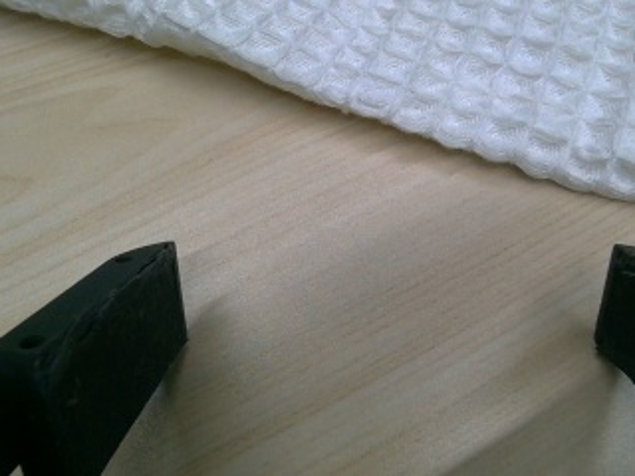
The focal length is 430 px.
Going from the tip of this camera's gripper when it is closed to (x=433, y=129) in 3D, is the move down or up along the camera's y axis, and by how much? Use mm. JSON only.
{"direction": "up", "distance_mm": 38}

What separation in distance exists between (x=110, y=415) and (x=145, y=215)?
0.195 ft

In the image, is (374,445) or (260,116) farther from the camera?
(260,116)

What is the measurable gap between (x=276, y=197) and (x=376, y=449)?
0.065 m

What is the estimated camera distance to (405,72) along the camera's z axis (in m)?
0.127

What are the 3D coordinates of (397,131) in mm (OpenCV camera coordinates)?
(24, -31, 124)

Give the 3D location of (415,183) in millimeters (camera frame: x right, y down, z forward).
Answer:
(26, -15, 114)

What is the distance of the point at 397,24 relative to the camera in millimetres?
136

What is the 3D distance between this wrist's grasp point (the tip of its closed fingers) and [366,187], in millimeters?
22

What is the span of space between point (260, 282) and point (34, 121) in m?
0.088

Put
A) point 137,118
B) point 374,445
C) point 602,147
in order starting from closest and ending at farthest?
point 374,445
point 602,147
point 137,118

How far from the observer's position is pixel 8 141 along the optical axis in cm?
13.1

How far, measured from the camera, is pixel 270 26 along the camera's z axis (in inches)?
5.48

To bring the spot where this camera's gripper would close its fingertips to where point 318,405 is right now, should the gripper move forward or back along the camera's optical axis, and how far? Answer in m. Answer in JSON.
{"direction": "back", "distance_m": 0.022}

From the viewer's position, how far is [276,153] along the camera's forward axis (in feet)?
0.400

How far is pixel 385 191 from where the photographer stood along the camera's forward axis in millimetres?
114

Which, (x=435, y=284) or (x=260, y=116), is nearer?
(x=435, y=284)

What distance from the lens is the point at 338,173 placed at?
11.7 centimetres

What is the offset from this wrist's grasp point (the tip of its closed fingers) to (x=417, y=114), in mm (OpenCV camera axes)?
(9, -43, 8)

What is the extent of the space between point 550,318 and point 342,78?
0.087m

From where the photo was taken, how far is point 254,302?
4.03 inches

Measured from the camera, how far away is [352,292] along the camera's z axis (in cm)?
10.1

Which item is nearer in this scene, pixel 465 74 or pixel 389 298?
pixel 389 298

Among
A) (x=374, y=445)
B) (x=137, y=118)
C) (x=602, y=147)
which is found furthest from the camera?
(x=137, y=118)

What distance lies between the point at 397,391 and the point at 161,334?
0.049 meters

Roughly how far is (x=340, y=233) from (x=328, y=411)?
42mm

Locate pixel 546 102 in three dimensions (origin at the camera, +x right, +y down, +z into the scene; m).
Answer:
(0.066, -0.039, 0.118)
